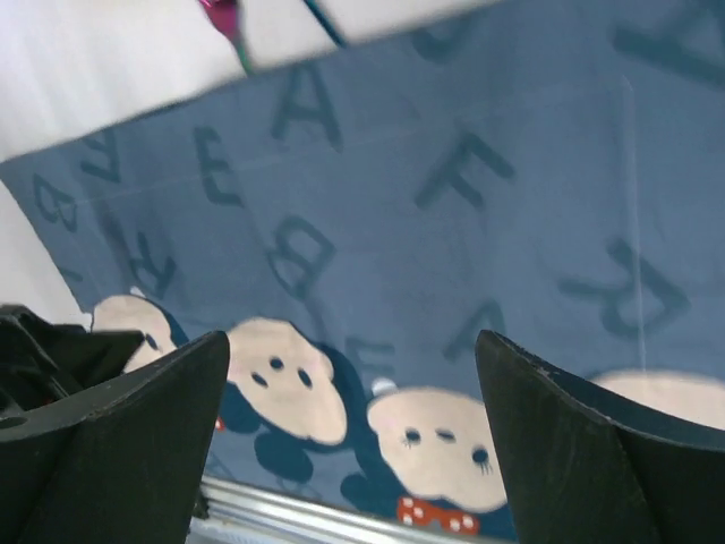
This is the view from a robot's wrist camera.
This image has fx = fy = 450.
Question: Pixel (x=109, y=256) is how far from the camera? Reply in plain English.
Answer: The z-distance from the camera to pixel (x=109, y=256) is 41.6 centimeters.

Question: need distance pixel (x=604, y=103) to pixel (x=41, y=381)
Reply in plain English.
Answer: The distance of pixel (x=604, y=103) from pixel (x=41, y=381) is about 38.2 centimeters.

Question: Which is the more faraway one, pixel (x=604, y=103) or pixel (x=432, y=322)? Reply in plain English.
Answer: Between pixel (x=432, y=322) and pixel (x=604, y=103), the one that lies farther from the camera is pixel (x=432, y=322).

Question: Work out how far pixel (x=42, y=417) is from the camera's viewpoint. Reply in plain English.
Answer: The camera is separated from pixel (x=42, y=417) by 7.6 centimeters.

